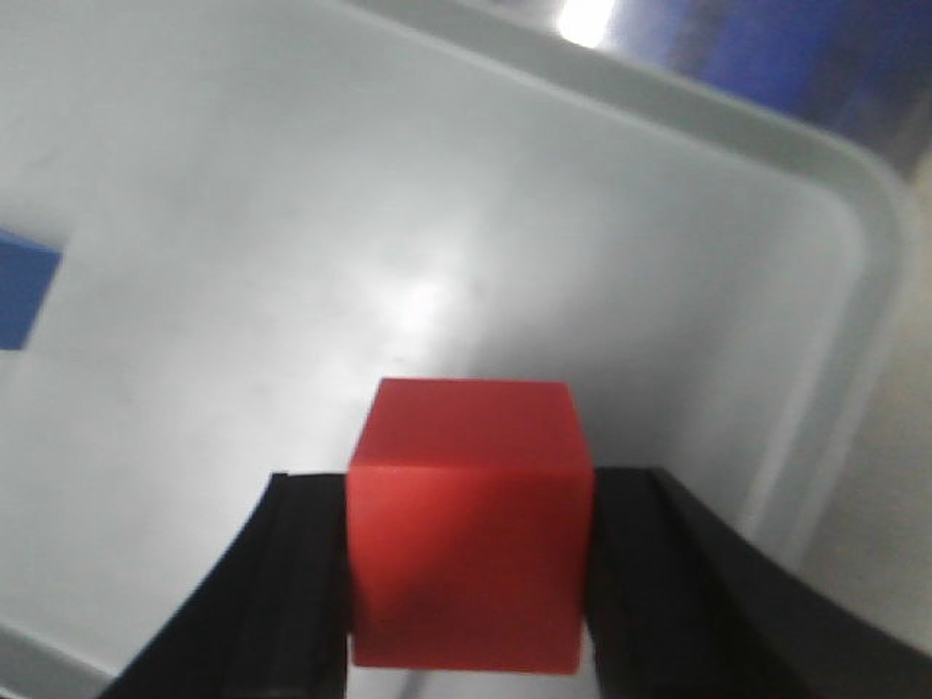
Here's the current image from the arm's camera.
- Horizontally in the image, is the blue block seen at 26,262 on the left or the right of the red block seen at 471,479?
- Left.
- Compared to the blue block seen at 26,262, which way vertically is the red block seen at 471,479 in the image, down or up?
- Down.
- Destination is the red block seen at 471,479. Moving the blue block seen at 26,262 there: closer to the camera or farther from the camera?
- Closer.
- Is the width of the red block seen at 471,479 greater than 0.06 m? (yes/no)
- No.
